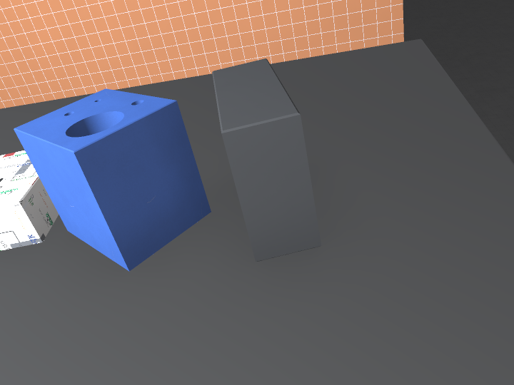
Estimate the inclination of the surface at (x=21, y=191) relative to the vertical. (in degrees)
90°
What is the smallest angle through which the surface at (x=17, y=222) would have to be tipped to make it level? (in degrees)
90°
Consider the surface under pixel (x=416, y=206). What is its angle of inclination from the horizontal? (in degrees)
0°
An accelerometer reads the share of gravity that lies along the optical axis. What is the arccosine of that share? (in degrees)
59°
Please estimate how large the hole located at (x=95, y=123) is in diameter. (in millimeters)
31mm
